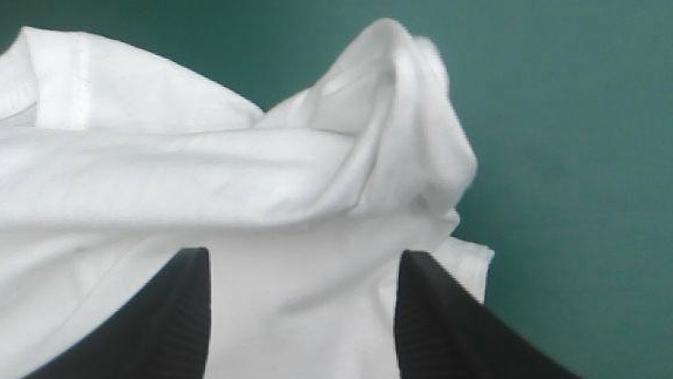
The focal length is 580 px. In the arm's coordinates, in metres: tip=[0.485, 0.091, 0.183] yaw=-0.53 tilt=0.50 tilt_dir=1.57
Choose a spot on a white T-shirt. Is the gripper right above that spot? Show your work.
White T-shirt: pixel (82, 158)
Where the gripper would land: (364, 243)
Error right in the picture ≈ -0.115 m
Error up in the picture ≈ 0.029 m
Picture right, in the arm's axes = (cos(yaw), sin(yaw)) = (cos(-0.53), sin(-0.53)) = (0.863, -0.506)
Picture up, in the arm's axes = (-sin(yaw), cos(yaw)) = (0.506, 0.863)
Move = error right × picture right + error up × picture up = -0.115 × (0.863, -0.506) + 0.029 × (0.506, 0.863) = (-0.085, 0.083) m
New position = tip + move = (0.485, 0.091) + (-0.085, 0.083) = (0.400, 0.174) m
Length of the move = √((-0.085)² + 0.083²) = 0.119 m
Lined up (within 0.02 m)? 0.119 ≥ 0.02, so no
